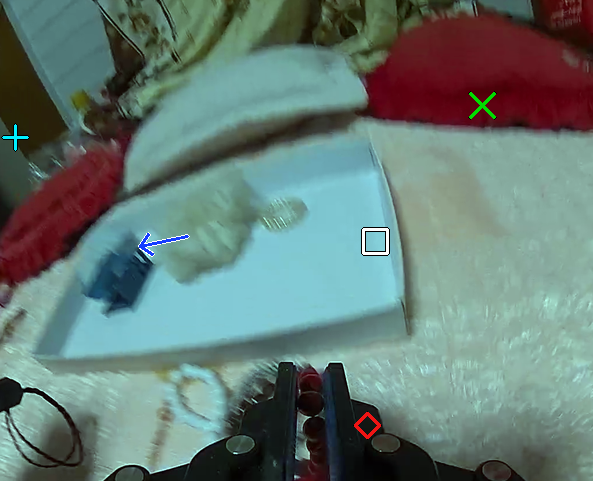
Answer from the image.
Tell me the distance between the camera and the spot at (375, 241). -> approximately 26.3 centimetres
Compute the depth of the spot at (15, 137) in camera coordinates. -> approximately 121.3 centimetres
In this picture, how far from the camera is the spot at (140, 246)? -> approximately 39.7 centimetres
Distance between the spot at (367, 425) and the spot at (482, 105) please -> approximately 38.4 centimetres
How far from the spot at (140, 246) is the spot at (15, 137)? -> approximately 144.9 centimetres
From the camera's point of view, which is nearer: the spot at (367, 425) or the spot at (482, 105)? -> the spot at (367, 425)
